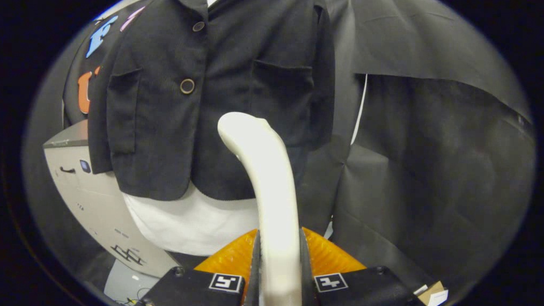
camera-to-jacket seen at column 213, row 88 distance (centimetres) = 19.2
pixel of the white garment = column 186, row 224
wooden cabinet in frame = false
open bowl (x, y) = not found
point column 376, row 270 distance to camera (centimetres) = 5.4
